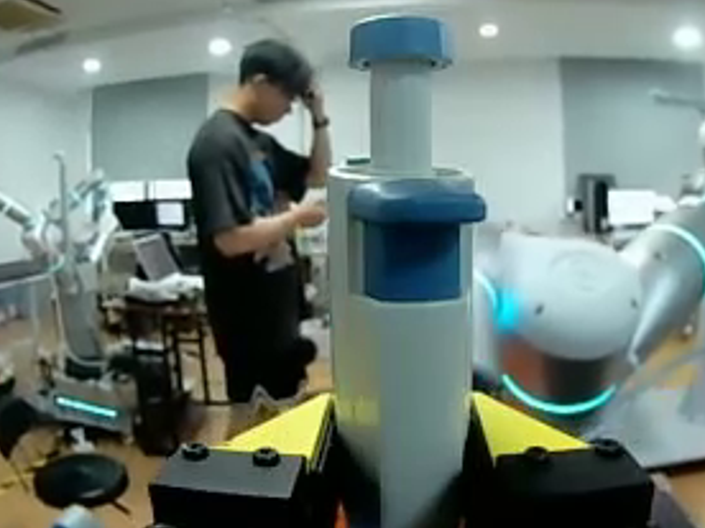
Prompt: Tell me how far into the scene the point at x=501, y=309 sits, measured from the camera. Use m. Tell me briefly.
Response: The z-distance from the camera to the point at x=501, y=309 is 0.36 metres.

Prompt: Tell me how far into the scene the point at x=558, y=128 sits, measured from the camera. Use m. Tell me briefly.
Response: The z-distance from the camera to the point at x=558, y=128 is 5.00 metres.

Prompt: Tell me how far into the scene the point at x=144, y=100 sits, measured from the camera. Use m. Tell me briefly.
Response: The z-distance from the camera to the point at x=144, y=100 is 5.56 metres.

Prompt: Tell me how far into the scene the point at x=131, y=192 sits, measured from the camera. Use m. Tell me briefly.
Response: The z-distance from the camera to the point at x=131, y=192 is 5.68 metres.

Prompt: Tell me how far into the scene the point at x=47, y=29 sits, measured from the camera. Use m. Tell me briefly.
Response: The z-distance from the camera to the point at x=47, y=29 is 3.63 metres.

